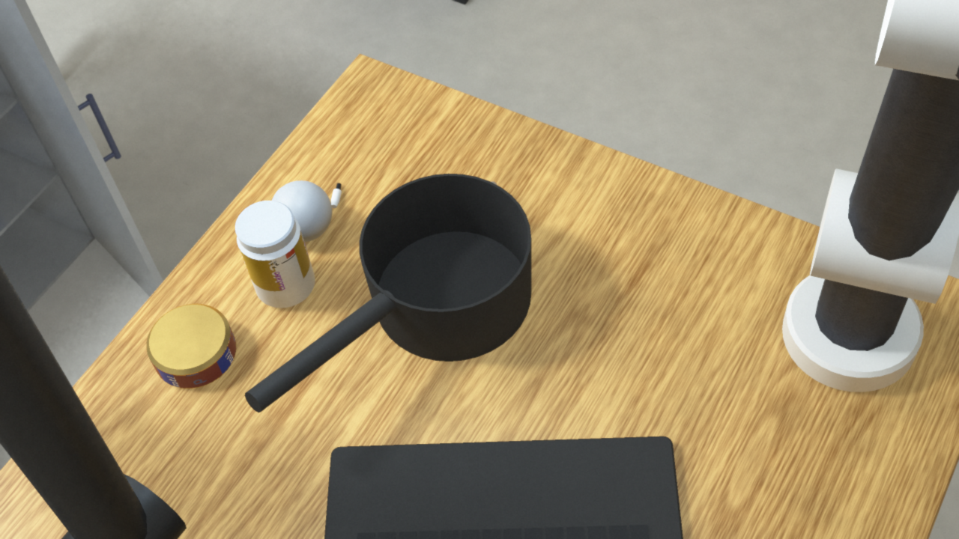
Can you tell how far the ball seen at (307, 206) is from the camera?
124.4 cm.

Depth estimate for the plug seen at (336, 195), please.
131.6 cm.

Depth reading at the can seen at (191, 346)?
118.1 cm.

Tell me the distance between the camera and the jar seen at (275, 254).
116.7 cm.

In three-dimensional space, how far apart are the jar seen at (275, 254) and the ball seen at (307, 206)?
9.4 cm.

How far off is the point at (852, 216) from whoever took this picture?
99.0 cm.

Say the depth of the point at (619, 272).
124.2 cm.

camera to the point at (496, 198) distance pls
121.1 cm.

